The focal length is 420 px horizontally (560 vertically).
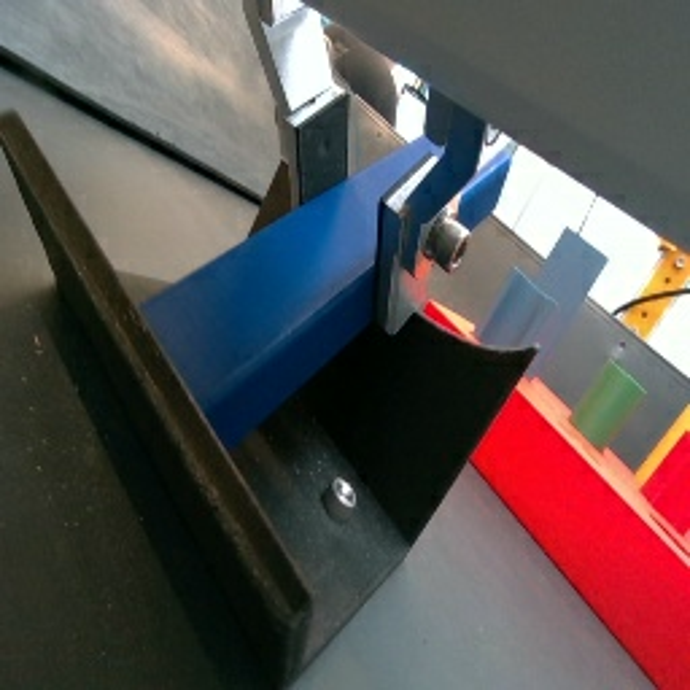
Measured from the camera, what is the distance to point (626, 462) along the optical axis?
0.47 m

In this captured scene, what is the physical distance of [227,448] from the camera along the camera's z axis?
0.353ft

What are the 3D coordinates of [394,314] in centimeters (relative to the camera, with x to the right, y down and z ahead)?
(1.8, -0.7, 13.0)

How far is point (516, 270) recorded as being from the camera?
1.035ft

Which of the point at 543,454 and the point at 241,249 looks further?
the point at 543,454

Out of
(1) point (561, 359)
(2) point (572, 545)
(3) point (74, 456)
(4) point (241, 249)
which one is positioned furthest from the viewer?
(1) point (561, 359)

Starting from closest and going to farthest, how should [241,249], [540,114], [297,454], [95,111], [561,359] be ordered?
[540,114], [241,249], [297,454], [95,111], [561,359]

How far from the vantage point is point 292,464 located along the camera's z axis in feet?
0.46

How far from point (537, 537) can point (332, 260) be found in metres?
0.22

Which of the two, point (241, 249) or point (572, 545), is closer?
point (241, 249)

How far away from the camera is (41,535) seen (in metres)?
0.08

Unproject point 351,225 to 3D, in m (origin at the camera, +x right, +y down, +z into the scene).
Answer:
(0.005, -0.029, 0.136)

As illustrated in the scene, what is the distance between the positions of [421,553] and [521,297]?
0.20 meters

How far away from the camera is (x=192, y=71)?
360 mm

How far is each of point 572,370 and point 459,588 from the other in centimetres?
41.9

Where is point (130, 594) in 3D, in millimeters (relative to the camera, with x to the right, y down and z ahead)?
(-43, 39, 86)

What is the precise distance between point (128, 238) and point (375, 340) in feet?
0.40

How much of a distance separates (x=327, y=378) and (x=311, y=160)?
0.06 metres

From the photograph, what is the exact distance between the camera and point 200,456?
0.223 feet

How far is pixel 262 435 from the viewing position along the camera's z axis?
0.461 feet

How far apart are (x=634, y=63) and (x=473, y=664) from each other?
14.0cm

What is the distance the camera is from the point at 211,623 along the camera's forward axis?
0.09 meters

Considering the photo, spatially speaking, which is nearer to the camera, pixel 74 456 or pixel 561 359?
pixel 74 456
